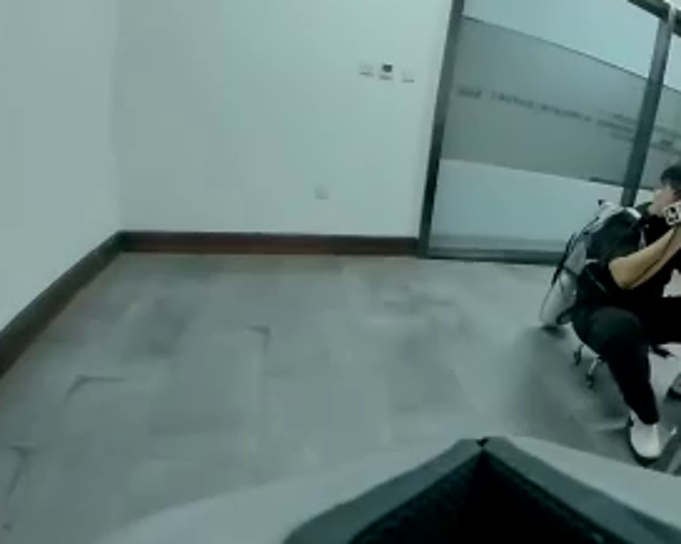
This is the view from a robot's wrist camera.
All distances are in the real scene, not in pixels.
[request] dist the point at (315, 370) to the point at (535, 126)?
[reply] 2.42 metres
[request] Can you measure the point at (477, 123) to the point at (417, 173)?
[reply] 0.60 metres
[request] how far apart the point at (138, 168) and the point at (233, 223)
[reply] 0.75 metres
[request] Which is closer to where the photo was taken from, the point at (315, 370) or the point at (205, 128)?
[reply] the point at (315, 370)
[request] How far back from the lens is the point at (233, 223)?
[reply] 2.79 metres
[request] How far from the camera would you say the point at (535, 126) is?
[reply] 2.56 metres
